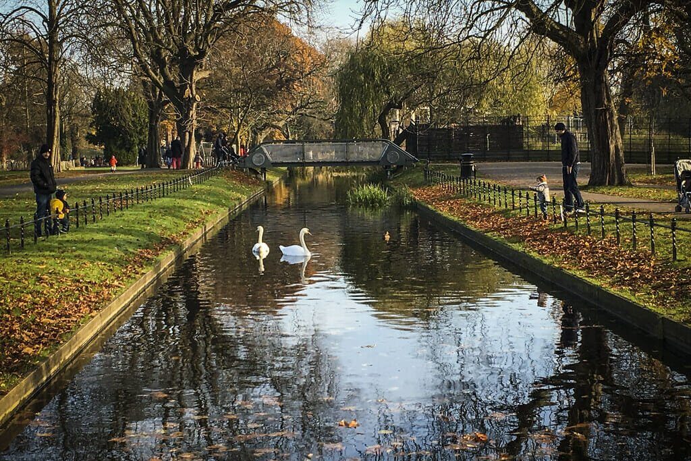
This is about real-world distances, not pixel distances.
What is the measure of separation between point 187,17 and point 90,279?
116ft

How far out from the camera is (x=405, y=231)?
27.3 meters

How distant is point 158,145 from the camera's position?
66125mm

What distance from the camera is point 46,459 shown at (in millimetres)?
7855

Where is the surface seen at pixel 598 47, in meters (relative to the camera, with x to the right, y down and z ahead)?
(8.09, -5.84, 32.22)

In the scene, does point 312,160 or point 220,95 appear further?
point 220,95

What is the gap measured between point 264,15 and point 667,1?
91.5ft

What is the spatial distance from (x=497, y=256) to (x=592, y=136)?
13.9 meters

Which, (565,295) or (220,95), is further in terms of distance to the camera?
(220,95)

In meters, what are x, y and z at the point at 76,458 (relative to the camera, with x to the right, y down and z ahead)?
(-2.09, 1.77, 7.84)

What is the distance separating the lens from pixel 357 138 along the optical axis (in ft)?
190

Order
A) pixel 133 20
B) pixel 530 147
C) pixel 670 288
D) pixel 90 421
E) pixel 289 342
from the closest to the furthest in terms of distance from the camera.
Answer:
pixel 90 421 → pixel 289 342 → pixel 670 288 → pixel 133 20 → pixel 530 147

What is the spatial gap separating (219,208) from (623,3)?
48.0ft

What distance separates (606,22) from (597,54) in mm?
1094

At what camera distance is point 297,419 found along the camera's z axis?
348 inches

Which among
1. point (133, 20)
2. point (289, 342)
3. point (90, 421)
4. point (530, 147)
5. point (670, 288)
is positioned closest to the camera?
point (90, 421)

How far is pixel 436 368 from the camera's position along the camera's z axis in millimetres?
10742

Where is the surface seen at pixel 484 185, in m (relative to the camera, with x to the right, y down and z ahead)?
(4.71, -1.50, 34.09)

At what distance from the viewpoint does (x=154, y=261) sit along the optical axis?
19.9 meters

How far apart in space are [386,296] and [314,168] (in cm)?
5770

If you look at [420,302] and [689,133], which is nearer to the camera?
[420,302]

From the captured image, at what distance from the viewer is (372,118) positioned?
195 ft

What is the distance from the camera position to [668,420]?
8672 mm
